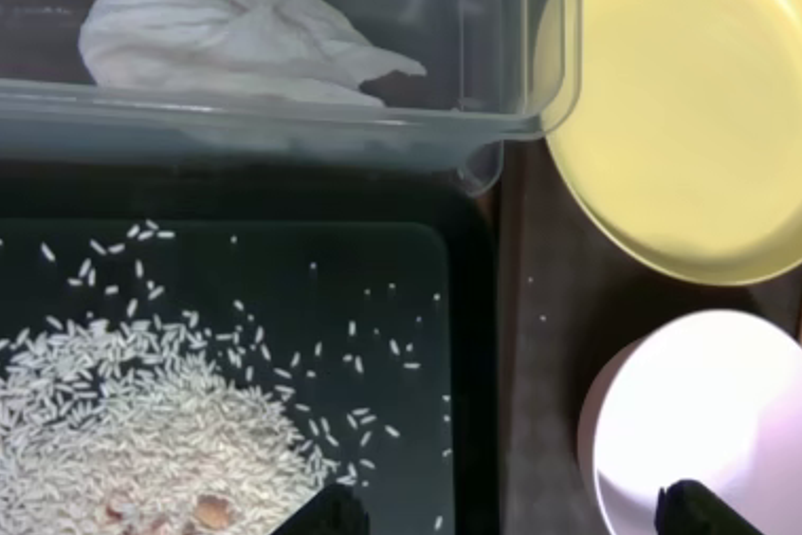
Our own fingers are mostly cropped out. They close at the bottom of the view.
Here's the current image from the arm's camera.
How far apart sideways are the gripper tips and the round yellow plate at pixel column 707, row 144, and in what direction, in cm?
Maybe 10.4cm right.
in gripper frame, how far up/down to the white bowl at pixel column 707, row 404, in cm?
It's 13.3cm down in the gripper's frame.
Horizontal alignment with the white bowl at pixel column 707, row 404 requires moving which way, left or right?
Right, no doubt.
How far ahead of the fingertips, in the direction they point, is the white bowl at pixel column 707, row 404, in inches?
8.0in from the fingertips.
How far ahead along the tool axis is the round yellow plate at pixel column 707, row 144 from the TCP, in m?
0.274m more.
